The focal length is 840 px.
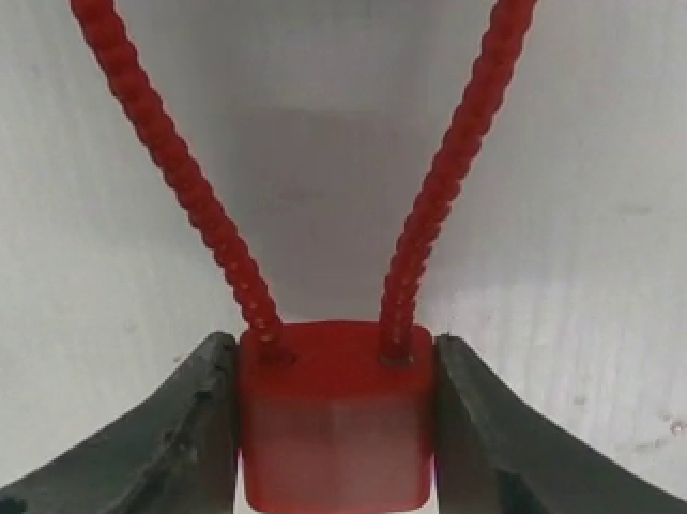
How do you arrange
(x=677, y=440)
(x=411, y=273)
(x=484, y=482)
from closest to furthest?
1. (x=484, y=482)
2. (x=411, y=273)
3. (x=677, y=440)

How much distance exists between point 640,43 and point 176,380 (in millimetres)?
89

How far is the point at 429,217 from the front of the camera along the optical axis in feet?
0.400

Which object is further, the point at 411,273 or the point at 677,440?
the point at 677,440

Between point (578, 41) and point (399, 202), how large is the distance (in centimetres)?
4.2

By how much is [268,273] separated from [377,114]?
0.131ft

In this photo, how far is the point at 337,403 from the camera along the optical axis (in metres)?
0.130

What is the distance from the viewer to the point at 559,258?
0.154m

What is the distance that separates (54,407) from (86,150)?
6.9 centimetres

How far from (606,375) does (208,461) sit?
95 mm

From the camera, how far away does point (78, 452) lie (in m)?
0.092

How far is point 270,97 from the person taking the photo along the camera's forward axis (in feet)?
0.472

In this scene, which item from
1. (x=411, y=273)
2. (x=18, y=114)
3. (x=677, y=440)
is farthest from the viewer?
(x=677, y=440)

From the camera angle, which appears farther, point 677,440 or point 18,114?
point 677,440

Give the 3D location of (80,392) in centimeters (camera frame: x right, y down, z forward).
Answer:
(-5.9, 3.1, 18.8)

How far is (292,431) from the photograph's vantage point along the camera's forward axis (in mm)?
133

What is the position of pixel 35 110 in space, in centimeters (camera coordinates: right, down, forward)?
(-5.6, -2.6, 15.0)

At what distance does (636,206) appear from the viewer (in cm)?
14.7

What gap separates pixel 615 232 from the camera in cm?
15.0

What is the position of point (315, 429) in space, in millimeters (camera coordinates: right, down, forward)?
(-4, 27, 133)

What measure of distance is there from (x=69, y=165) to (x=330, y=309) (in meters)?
0.057

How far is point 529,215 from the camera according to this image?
0.150 metres

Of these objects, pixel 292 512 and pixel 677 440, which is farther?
pixel 677 440
